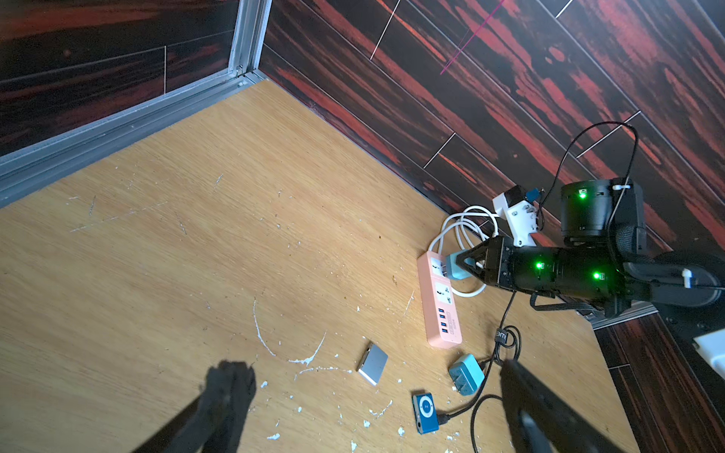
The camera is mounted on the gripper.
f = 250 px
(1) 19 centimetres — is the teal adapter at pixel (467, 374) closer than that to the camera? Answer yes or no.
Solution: no
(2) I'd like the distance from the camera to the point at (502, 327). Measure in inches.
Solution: 20.2
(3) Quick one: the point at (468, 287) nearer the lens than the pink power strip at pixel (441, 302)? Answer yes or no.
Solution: no
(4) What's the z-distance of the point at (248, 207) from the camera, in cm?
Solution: 37.1
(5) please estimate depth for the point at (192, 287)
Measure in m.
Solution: 0.282
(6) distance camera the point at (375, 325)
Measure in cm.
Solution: 37.7
